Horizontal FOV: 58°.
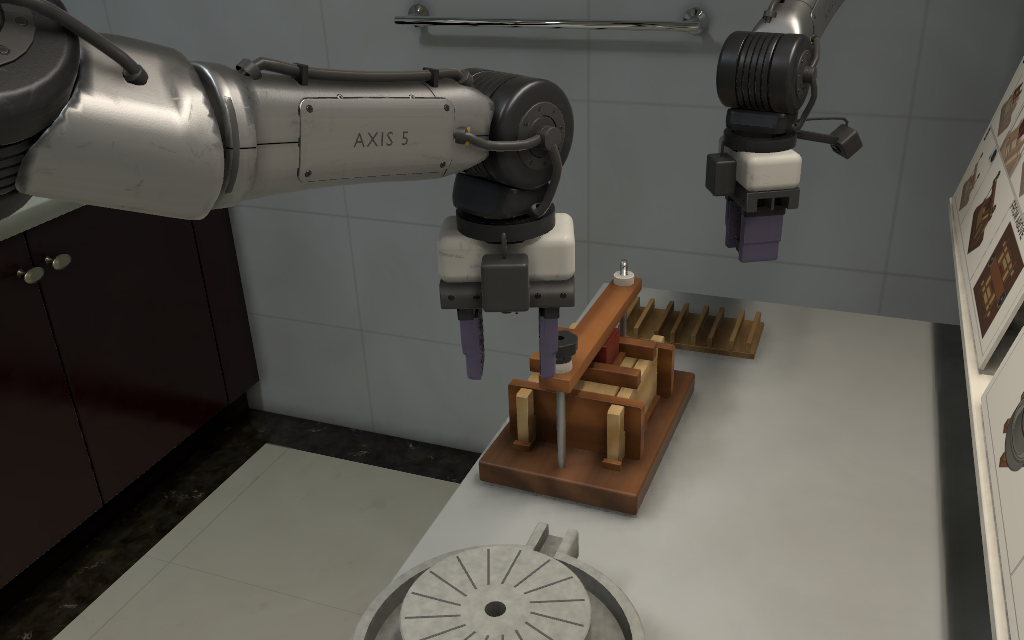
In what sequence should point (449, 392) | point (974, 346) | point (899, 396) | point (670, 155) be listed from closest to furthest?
point (974, 346) < point (899, 396) < point (670, 155) < point (449, 392)

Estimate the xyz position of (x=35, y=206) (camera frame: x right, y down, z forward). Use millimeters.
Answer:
(-908, -216, 1742)

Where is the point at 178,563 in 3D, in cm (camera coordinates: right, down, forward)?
(-73.2, 53.5, 200.8)

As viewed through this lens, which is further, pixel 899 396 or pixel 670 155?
pixel 670 155

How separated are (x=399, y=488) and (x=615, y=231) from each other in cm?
82.4

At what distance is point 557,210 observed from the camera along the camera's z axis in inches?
77.52

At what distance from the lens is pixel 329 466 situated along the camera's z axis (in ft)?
7.597

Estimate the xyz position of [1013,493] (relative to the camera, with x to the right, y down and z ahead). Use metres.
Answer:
(0.300, 0.104, 0.547)

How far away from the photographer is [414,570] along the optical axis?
71.1cm

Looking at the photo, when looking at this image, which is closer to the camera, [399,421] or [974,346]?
[974,346]

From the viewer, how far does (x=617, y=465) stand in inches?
33.98

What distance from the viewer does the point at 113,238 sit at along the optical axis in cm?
195.9

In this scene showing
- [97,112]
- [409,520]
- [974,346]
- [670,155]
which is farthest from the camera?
[409,520]

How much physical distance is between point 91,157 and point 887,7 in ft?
4.947

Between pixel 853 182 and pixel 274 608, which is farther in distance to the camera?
pixel 274 608

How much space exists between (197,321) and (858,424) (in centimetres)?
171.6

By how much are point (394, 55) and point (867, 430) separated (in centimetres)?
135.7

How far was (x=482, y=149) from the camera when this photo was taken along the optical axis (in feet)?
1.879

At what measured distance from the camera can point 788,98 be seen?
2.743 feet

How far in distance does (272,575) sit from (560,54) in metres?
1.246

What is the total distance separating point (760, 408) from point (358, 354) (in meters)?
1.504

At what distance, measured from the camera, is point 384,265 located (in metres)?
2.200

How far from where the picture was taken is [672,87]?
176.7 cm
